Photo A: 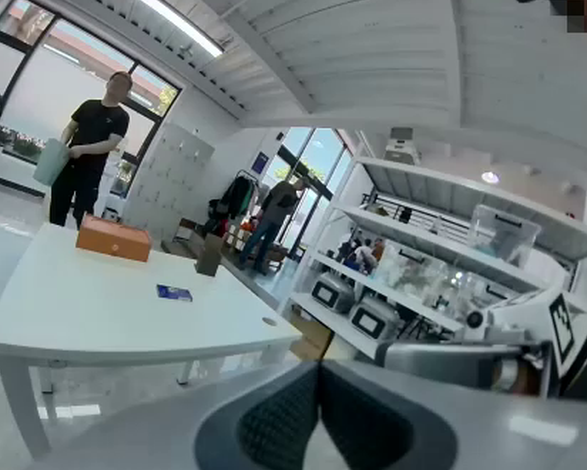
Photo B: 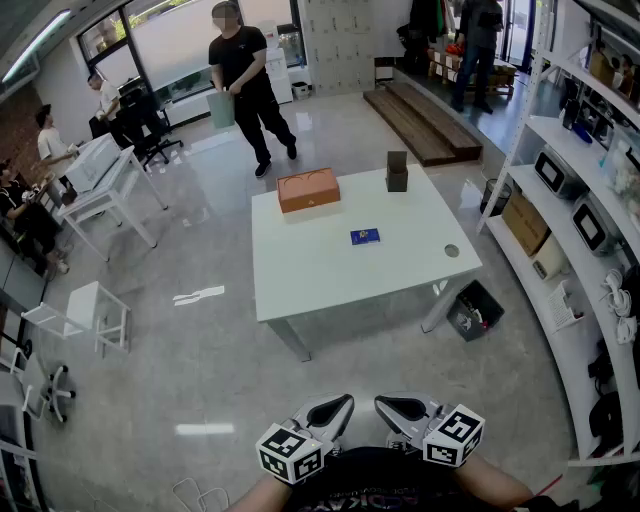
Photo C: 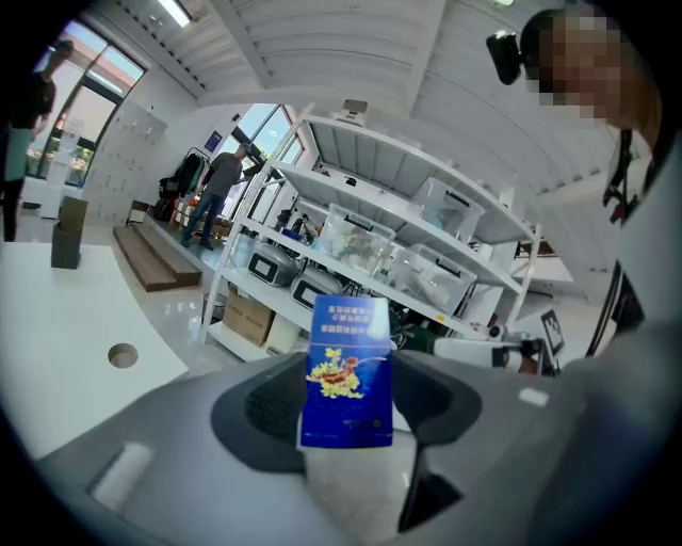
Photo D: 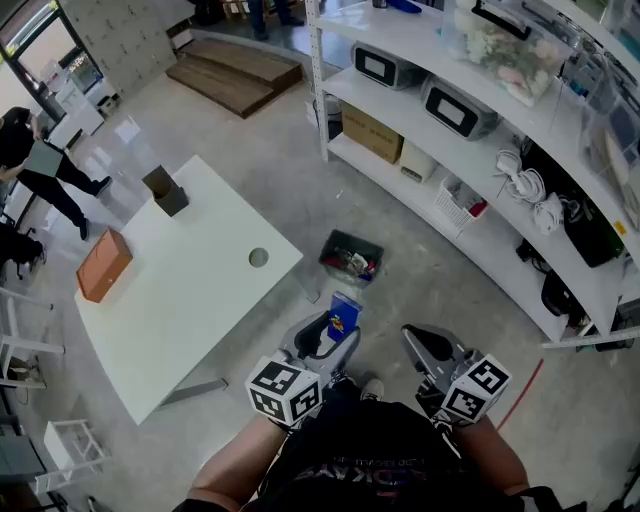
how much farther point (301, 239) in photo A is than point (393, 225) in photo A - 5.7 metres.
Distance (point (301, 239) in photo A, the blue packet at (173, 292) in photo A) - 6.4 metres.
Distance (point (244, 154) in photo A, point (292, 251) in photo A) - 3.5 metres.
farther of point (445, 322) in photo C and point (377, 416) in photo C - Point (445, 322) in photo C.
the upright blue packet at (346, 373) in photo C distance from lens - 0.1 metres.
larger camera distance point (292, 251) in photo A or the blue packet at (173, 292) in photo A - Point (292, 251) in photo A.
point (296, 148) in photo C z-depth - 5.5 metres.
